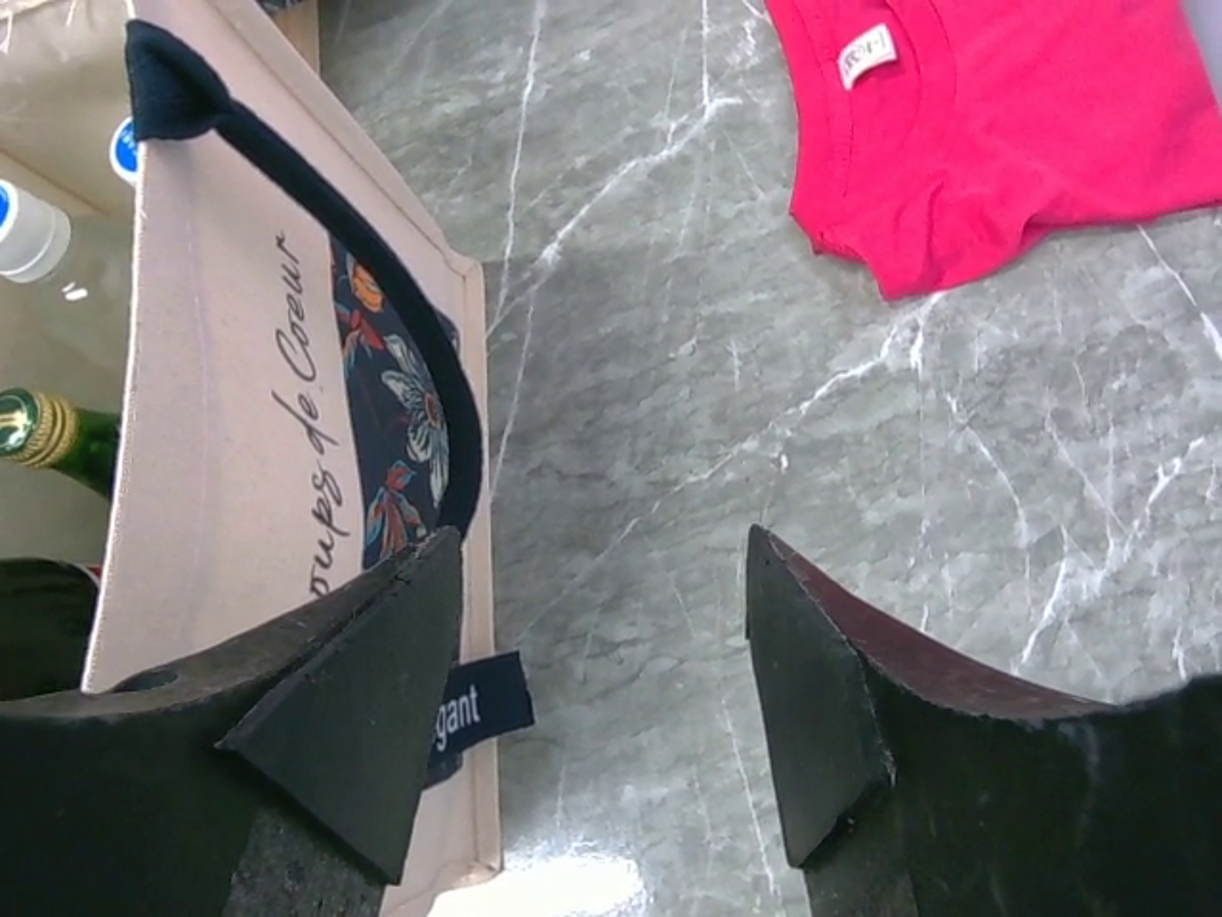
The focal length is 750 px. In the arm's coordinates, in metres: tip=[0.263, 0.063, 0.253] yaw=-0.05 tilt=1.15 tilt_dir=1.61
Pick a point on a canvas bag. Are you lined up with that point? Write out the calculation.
Canvas bag: at (231, 520)
Where the gripper would land if lowered straight down: (719, 613)
Offset right in the image: about -0.106 m
Offset up in the image: about 0.013 m
Image right, in the arm's axes = (cos(yaw), sin(yaw)) = (cos(-0.05), sin(-0.05)) = (0.999, -0.050)
Image up, in the arm's axes = (-sin(yaw), cos(yaw)) = (0.050, 0.999)
Move = offset right * image right + offset up * image up = -0.106 * (0.999, -0.050) + 0.013 * (0.050, 0.999) = (-0.105, 0.018) m
Goal = tip + move = (0.263, 0.063) + (-0.105, 0.018) = (0.158, 0.081) m
Length of the move = sqrt((-0.105)^2 + 0.018^2) = 0.107 m
Lined up (within 0.02 m)? 0.107 >= 0.02, so no
